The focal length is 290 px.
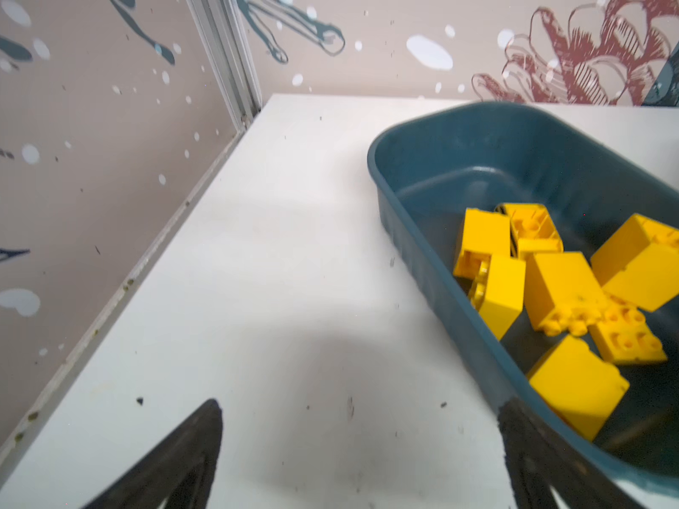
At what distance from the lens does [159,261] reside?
260 millimetres

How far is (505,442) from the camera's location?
0.289ft

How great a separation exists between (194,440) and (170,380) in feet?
0.457

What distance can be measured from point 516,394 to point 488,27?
0.394 m

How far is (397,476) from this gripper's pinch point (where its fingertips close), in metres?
0.090

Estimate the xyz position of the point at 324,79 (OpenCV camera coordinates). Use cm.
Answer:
(-2.1, -23.8, 41.4)

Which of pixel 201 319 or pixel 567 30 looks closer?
pixel 201 319

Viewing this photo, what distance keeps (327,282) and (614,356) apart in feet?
0.625

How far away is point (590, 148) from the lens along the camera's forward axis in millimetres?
197

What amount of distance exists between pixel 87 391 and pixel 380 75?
43.2cm

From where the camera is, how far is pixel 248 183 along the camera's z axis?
1.020ft

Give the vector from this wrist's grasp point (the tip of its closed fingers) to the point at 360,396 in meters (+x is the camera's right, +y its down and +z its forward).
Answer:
(0.007, 0.033, 0.084)

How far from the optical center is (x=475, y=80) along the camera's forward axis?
1.215ft

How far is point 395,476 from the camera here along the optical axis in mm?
154

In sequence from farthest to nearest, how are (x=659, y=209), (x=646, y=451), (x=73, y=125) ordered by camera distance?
(x=73, y=125) → (x=659, y=209) → (x=646, y=451)

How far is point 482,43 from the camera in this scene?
1.121 feet

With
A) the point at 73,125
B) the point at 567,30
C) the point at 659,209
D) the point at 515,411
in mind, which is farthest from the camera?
the point at 567,30

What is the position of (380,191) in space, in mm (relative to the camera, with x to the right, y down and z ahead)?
(28, -40, 189)

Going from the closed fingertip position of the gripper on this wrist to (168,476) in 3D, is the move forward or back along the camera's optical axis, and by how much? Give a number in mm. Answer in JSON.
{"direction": "back", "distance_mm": 22}

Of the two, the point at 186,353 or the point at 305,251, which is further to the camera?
the point at 305,251

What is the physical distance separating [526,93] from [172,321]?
0.474 metres

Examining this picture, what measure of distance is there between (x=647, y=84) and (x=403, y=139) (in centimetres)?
36.3

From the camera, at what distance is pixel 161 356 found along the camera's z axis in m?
0.209

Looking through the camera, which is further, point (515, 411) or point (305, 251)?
point (305, 251)

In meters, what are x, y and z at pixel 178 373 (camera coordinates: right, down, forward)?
(-0.106, 0.074, 0.201)

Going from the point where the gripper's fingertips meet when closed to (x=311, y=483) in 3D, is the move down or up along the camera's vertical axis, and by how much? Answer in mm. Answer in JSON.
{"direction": "down", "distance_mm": 66}

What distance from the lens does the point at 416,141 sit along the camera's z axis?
243 millimetres
